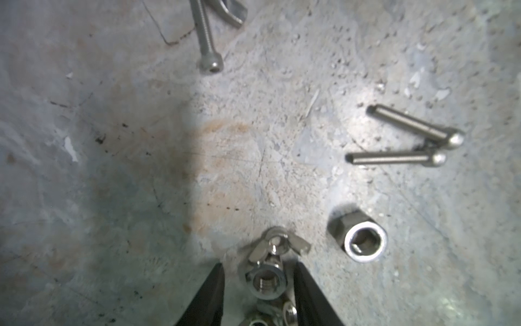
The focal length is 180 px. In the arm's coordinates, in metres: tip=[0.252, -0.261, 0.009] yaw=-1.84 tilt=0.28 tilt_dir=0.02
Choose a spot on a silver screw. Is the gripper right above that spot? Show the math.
Silver screw: pixel (449, 137)
Going straight down, the gripper lands at: (258, 267)
Gap right in the image ~ 0.082 m
Gap up in the image ~ 0.063 m
Image right, in the arm's axes = (cos(yaw), sin(yaw)) = (cos(-1.84), sin(-1.84)) = (-0.266, -0.964)
Image up, in the arm's axes = (-sin(yaw), cos(yaw)) = (0.964, -0.266)
Move = gap right * image right + gap up * image up = 0.082 * (-0.266, -0.964) + 0.063 * (0.964, -0.266) = (0.039, -0.096) m
Goal = tip + move = (0.252, -0.261) + (0.039, -0.096) = (0.291, -0.357) m
Length of the move = sqrt(0.039**2 + (-0.096)**2) = 0.104 m
Lined up (within 0.02 m)? 0.104 >= 0.02, so no
